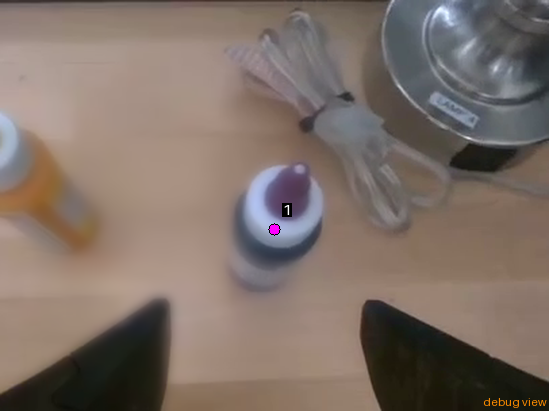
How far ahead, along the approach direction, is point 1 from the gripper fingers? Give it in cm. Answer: 4.7 centimeters
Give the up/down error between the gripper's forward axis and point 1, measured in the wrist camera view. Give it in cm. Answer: Up by 0.8 centimeters
